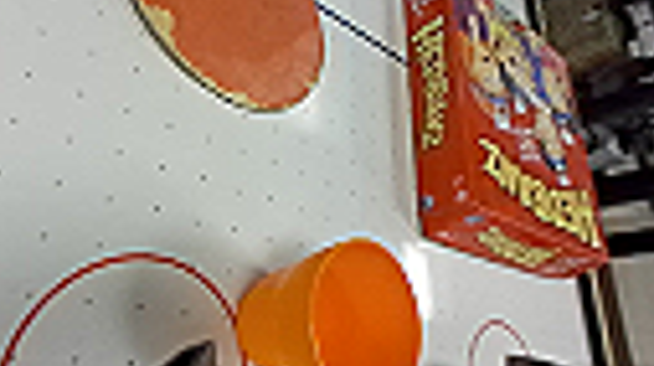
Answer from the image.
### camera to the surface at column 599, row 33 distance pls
roughly 1.639 metres

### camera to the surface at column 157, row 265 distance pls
roughly 0.243 metres

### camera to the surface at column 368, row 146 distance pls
roughly 0.392 metres

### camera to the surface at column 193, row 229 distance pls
roughly 0.263 metres

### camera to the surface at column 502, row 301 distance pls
roughly 0.483 metres

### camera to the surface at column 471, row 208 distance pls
roughly 0.386 metres

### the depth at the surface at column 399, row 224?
roughly 0.397 metres

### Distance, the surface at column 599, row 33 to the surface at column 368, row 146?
roughly 1.594 metres

